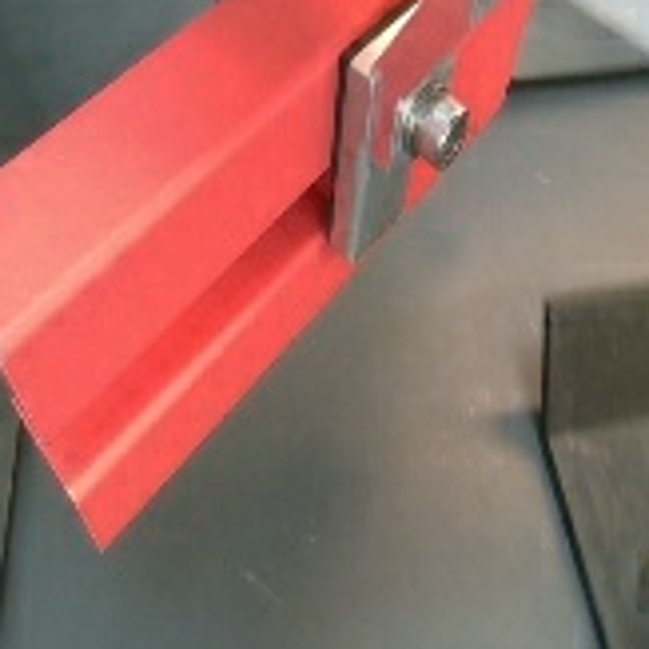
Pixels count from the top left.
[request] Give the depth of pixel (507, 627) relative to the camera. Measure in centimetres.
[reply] 22.5
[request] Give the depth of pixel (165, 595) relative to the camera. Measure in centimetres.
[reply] 22.1
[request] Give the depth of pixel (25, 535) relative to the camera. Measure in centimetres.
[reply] 22.6
